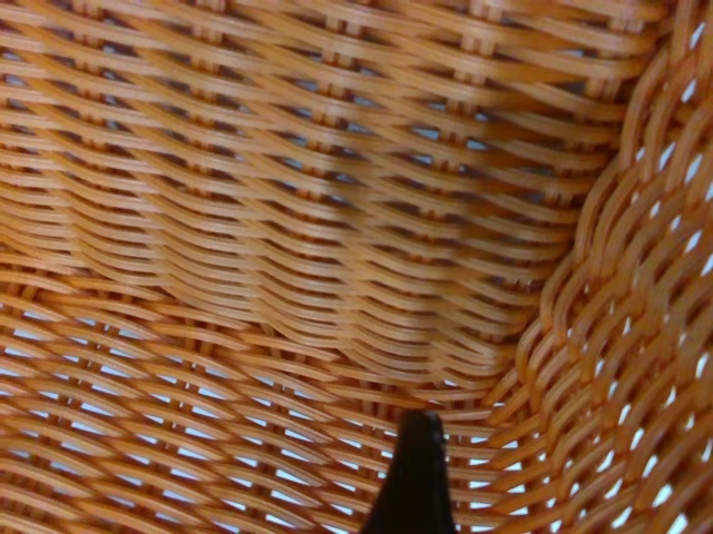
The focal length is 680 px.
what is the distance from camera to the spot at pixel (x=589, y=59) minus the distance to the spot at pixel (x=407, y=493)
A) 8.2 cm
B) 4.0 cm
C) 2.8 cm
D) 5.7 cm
B)

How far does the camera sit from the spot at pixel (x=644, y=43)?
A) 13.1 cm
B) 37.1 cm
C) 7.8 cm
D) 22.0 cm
A)

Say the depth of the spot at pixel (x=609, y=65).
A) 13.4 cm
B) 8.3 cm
A)

